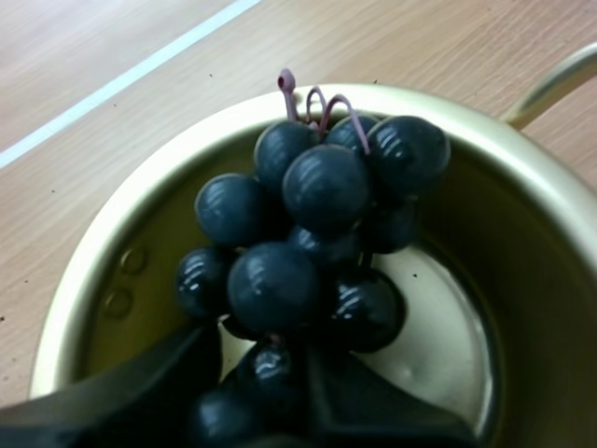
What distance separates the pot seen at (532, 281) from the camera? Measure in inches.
The camera is 4.2 in from the pot seen at (532, 281).
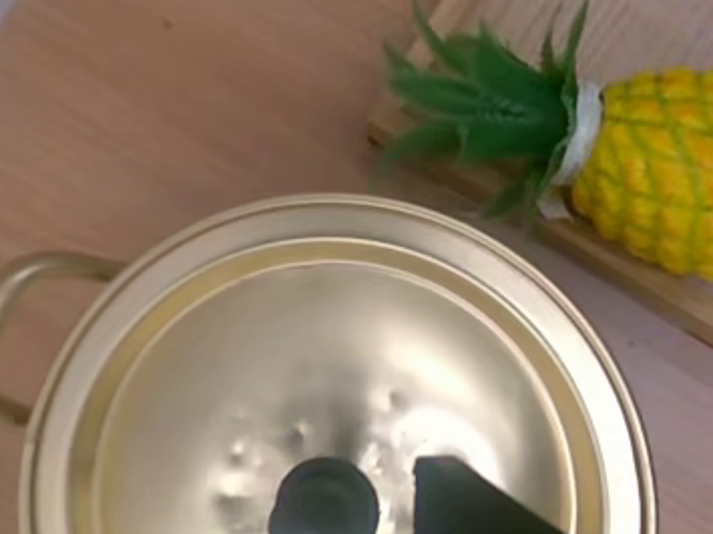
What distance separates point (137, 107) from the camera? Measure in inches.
The camera is 11.5 in from point (137, 107).
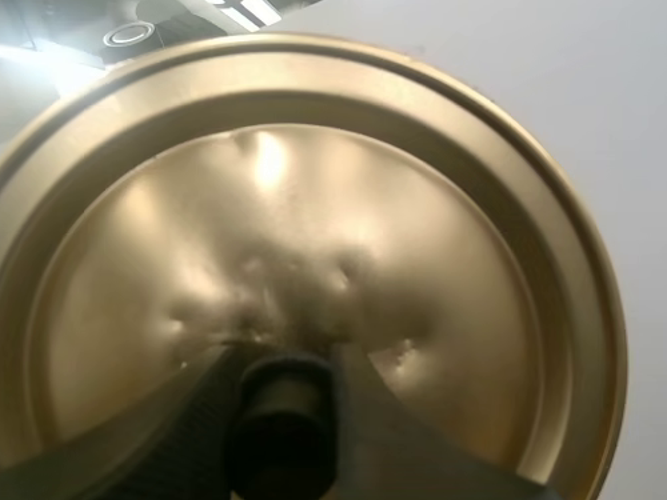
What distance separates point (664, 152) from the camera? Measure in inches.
The camera is 11.4 in from point (664, 152).
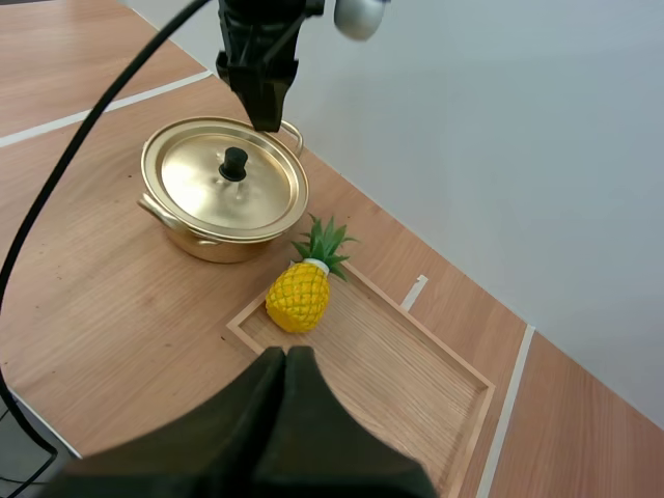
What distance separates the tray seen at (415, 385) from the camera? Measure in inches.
The camera is 16.9 in from the tray seen at (415, 385).
